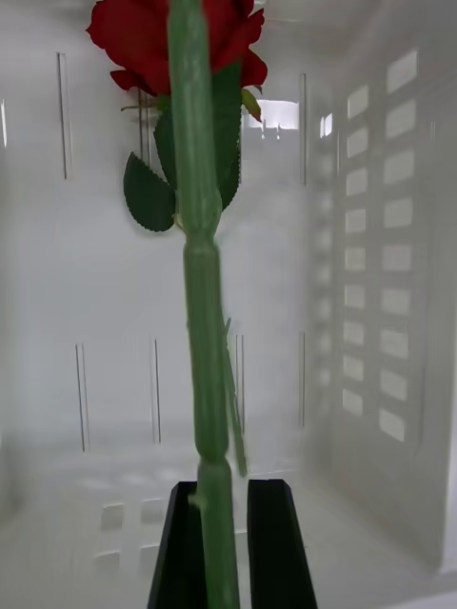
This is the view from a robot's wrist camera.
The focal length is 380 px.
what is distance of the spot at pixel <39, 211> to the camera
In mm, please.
about 229 millimetres
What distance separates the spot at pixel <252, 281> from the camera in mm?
about 263 millimetres
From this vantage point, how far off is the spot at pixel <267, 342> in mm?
about 269 millimetres
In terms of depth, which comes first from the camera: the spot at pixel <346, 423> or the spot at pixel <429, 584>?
the spot at pixel <429, 584>
